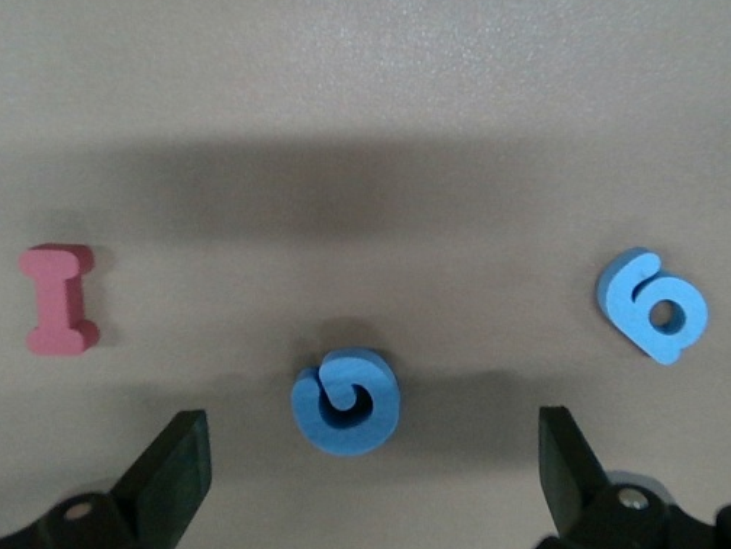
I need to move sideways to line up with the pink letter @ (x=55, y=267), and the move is 9cm left.
